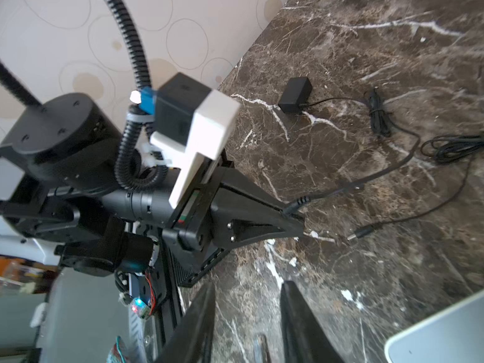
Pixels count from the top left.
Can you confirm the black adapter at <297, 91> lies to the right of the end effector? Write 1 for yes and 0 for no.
1
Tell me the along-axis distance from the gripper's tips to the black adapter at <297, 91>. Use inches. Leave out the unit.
10.9
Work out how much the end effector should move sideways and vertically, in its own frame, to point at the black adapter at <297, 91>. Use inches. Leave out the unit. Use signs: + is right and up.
3.1, 1.8
